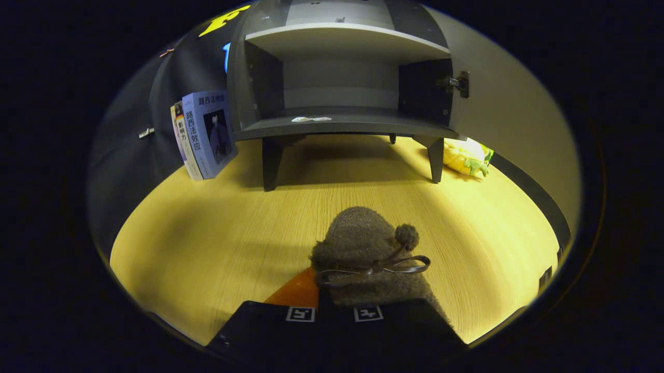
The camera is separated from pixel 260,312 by 5.8 centimeters.
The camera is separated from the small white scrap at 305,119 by 22.0 centimeters.
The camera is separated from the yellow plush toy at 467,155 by 29.7 centimeters.
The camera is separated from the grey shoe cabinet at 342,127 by 20.2 centimeters.
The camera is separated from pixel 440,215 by 23.5 centimeters.
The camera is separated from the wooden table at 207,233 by 18.8 centimeters.
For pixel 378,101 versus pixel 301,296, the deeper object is pixel 378,101.
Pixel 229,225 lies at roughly 20.8 centimeters from the camera.
